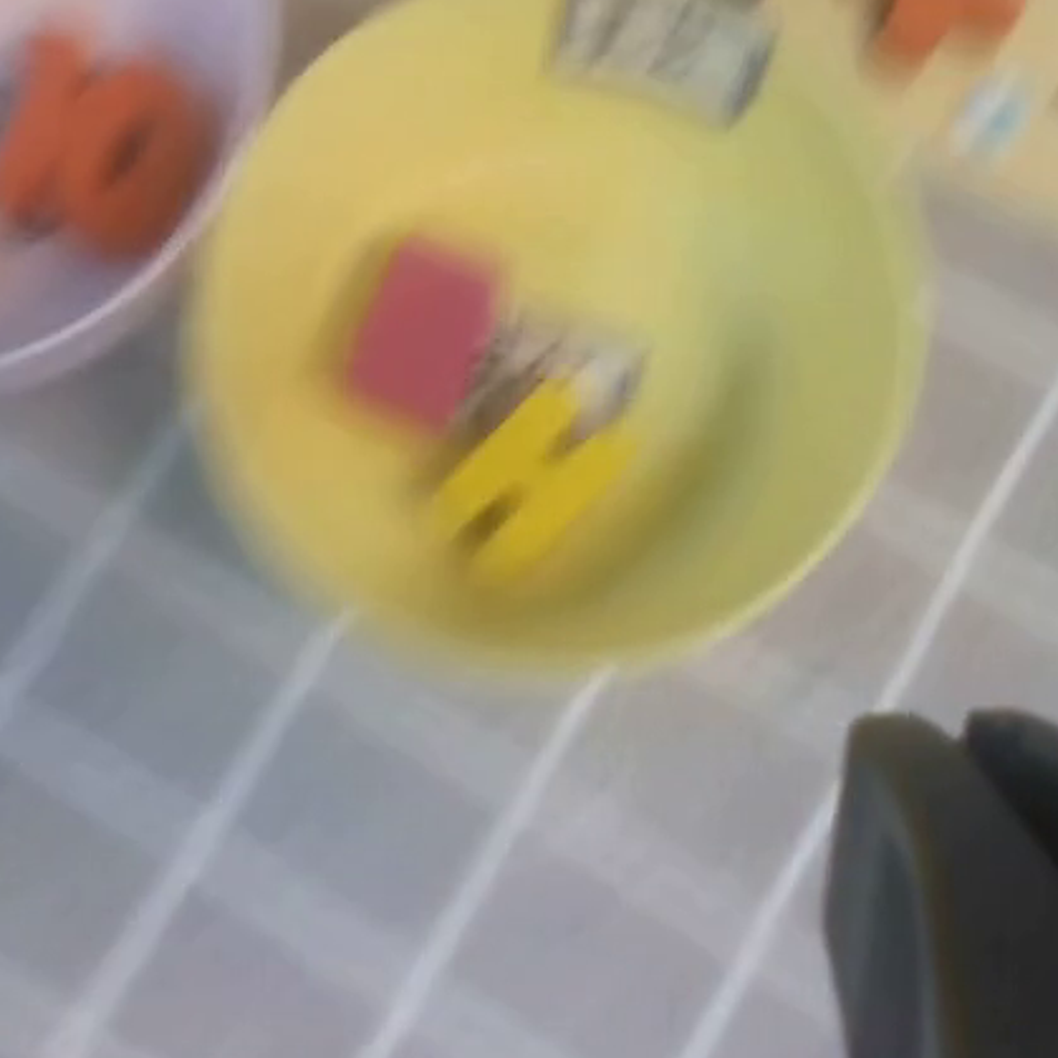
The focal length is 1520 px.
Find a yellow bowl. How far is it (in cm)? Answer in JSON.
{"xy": [746, 253], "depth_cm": 29.5}
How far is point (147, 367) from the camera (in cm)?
30.8
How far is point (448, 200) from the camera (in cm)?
30.6
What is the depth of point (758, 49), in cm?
26.8
